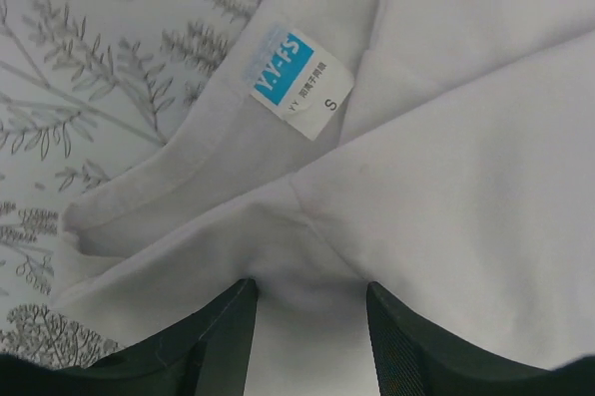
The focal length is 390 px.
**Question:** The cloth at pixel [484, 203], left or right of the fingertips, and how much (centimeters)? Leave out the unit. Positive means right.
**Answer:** 6.7

